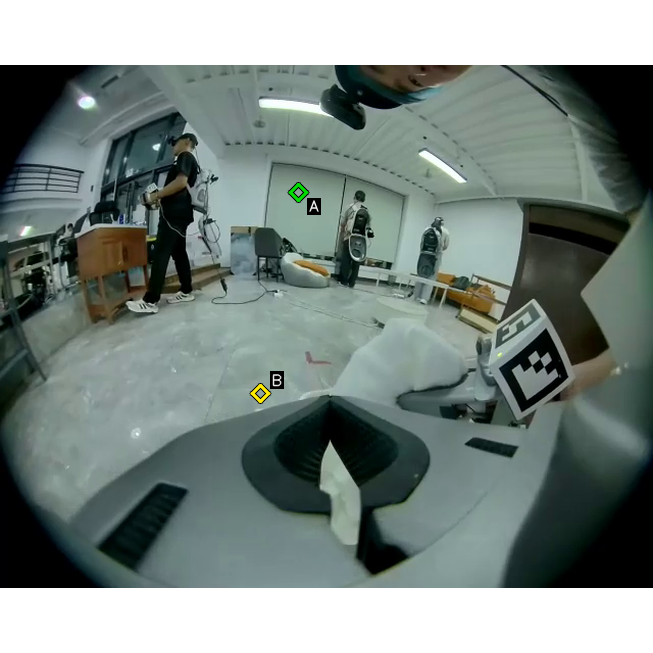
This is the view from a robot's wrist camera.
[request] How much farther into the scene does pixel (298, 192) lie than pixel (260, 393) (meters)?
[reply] Approximately 2.32 metres.
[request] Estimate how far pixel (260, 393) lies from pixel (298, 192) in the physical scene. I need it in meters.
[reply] Approximately 3.94 metres.
